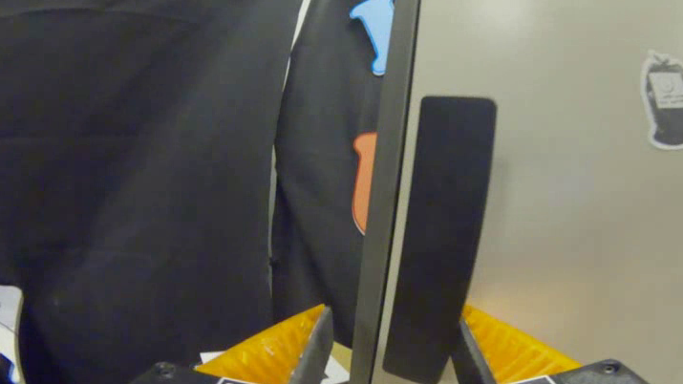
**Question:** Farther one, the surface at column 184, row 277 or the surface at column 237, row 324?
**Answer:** the surface at column 237, row 324

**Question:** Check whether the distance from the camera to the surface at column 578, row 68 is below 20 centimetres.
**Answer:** yes

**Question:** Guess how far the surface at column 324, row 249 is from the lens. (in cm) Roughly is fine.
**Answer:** 82 centimetres

